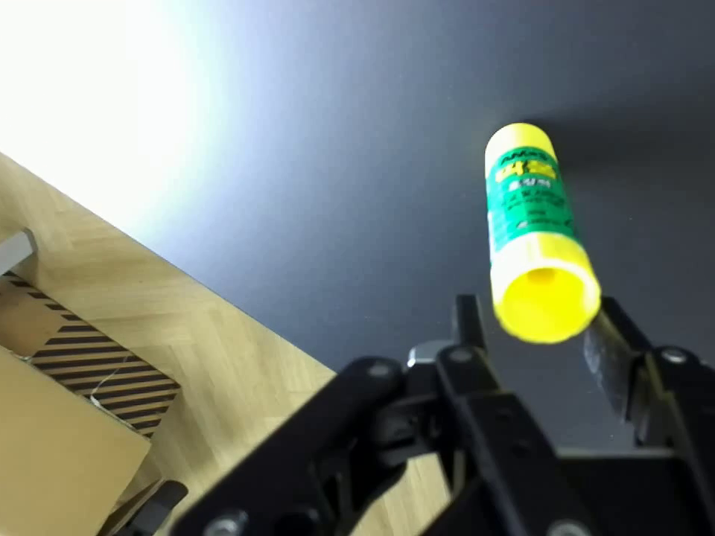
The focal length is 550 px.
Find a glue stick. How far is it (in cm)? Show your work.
Pixel: (546, 291)
Endpoints: (490, 247), (573, 220)
Size in pixels = sqrt((573 - 490)^2 + (247 - 220)^2) = 87 px
Actual size: about 2.8 cm
Depth = focal length * actual size / size in pixels = 550 * 2.8 / 87 = 17.7 cm
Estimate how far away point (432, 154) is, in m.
0.262
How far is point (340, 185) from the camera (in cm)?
27.3
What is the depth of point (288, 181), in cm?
27.3
